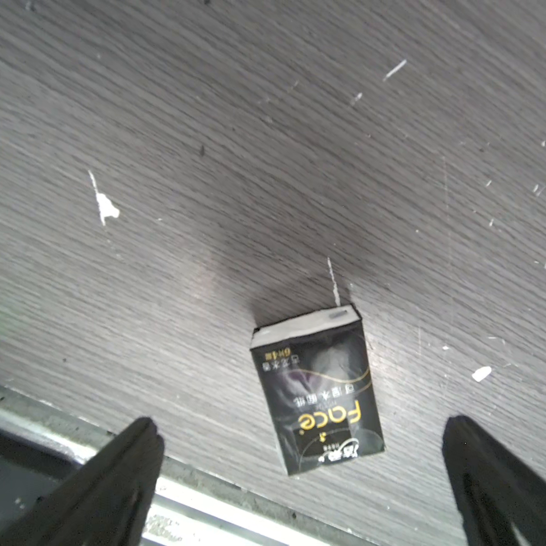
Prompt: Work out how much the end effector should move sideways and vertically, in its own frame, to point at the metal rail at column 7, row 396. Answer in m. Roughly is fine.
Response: 0.14 metres left; 0.03 metres down

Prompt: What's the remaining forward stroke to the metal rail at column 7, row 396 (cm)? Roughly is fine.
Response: 4 centimetres

